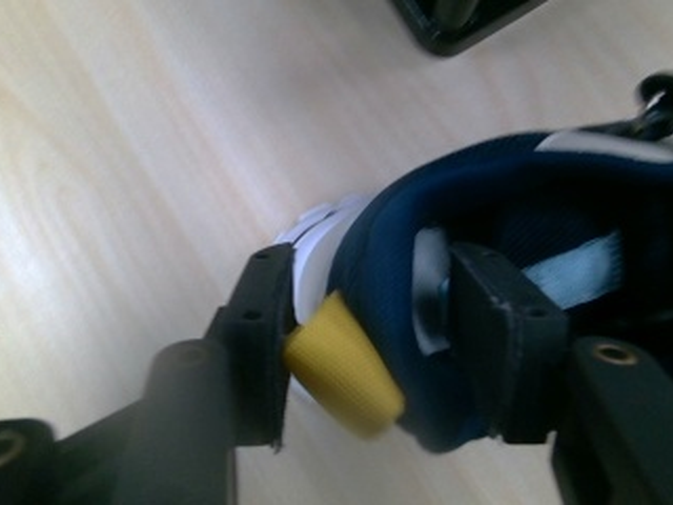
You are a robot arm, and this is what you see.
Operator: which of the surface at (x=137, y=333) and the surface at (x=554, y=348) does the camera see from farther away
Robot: Farther: the surface at (x=137, y=333)
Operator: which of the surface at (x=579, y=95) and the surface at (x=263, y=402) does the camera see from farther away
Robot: Farther: the surface at (x=579, y=95)
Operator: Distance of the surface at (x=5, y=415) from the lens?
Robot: It's about 184 millimetres away.
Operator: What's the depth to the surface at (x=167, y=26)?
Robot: 195 millimetres or so.
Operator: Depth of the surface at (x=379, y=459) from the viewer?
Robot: Close to 179 millimetres.
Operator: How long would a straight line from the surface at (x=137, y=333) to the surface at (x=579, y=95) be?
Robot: Roughly 206 millimetres in a straight line.
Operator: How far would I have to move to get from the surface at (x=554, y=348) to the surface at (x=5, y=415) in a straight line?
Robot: Straight line: 209 millimetres.
